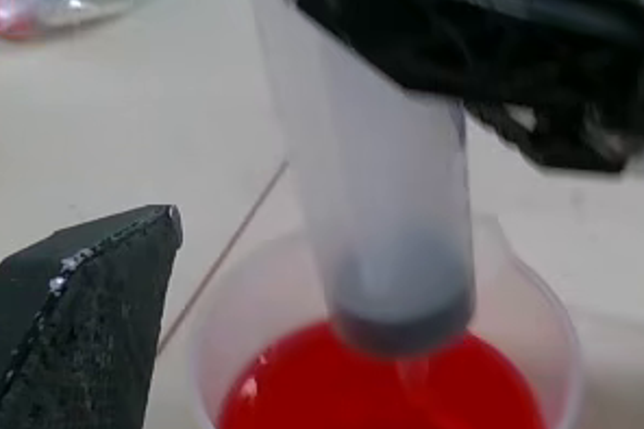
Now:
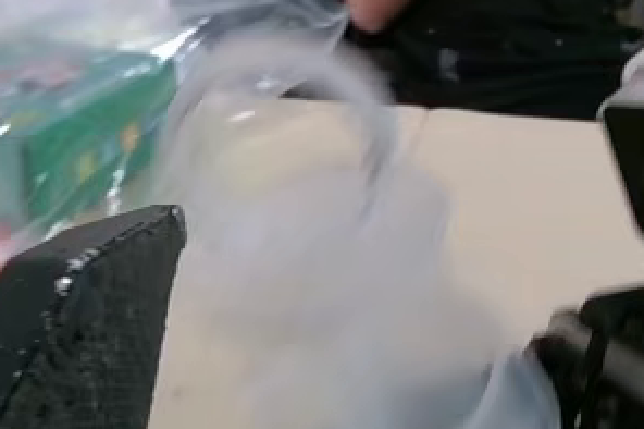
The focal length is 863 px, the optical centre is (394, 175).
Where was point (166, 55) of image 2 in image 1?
out of view
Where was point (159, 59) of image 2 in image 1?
out of view
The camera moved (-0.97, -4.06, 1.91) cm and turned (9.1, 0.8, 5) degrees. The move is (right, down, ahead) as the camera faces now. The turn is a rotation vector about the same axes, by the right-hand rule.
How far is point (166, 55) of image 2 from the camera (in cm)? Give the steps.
In image 1: out of view, so can't triangulate
Depth ≈ 57.0 cm
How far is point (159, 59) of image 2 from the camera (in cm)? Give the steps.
In image 1: out of view, so can't triangulate
Depth ≈ 56.1 cm
